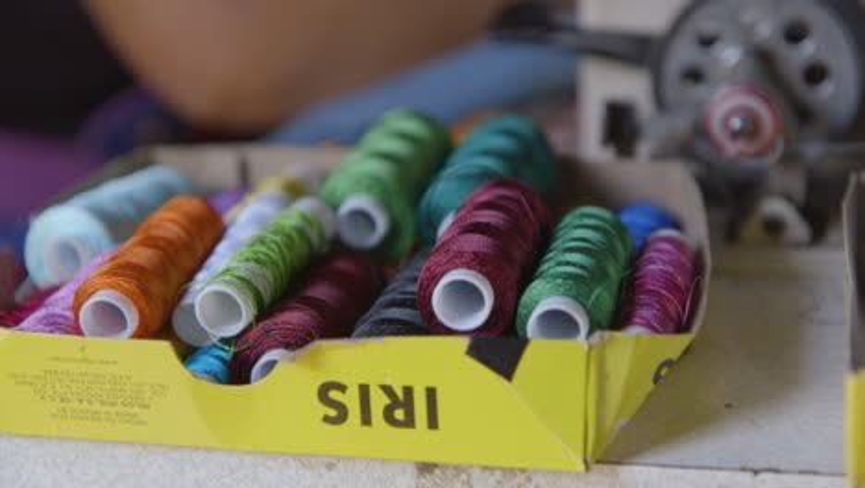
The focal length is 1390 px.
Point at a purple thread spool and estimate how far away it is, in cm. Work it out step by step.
Pixel: (660, 285)
Edge pixels: (647, 333), (677, 231)
Apparent size = √((677 − 647)² + (333 − 231)²) = 106 px
Real size ≈ 2.8 cm
Distance from the camera = focal length × real size ÷ apparent size = 1390 × 2.8 ÷ 106 = 36.7 cm
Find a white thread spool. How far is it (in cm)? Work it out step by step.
Pixel: (220, 257)
Edge pixels: (178, 337), (272, 191)
Apparent size = √((272 − 178)² + (337 − 191)²) = 174 px
Real size ≈ 5.1 cm
Distance from the camera = focal length × real size ÷ apparent size = 1390 × 5.1 ÷ 174 = 40.7 cm
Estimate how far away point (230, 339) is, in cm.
36.2
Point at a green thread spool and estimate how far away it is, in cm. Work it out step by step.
Pixel: (387, 183)
Edge pixels: (355, 248), (418, 115)
Apparent size = √((418 − 355)² + (248 − 115)²) = 147 px
Real size ≈ 4.4 cm
Distance from the camera = focal length × real size ÷ apparent size = 1390 × 4.4 ÷ 147 = 41.6 cm
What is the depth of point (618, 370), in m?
0.326
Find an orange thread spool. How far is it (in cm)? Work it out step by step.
Pixel: (148, 272)
Edge pixels: (89, 335), (209, 206)
Apparent size = √((209 − 89)² + (335 − 206)²) = 176 px
Real size ≈ 4.6 cm
Distance from the camera = focal length × real size ÷ apparent size = 1390 × 4.6 ÷ 176 = 36.3 cm
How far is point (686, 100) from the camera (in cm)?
46.6
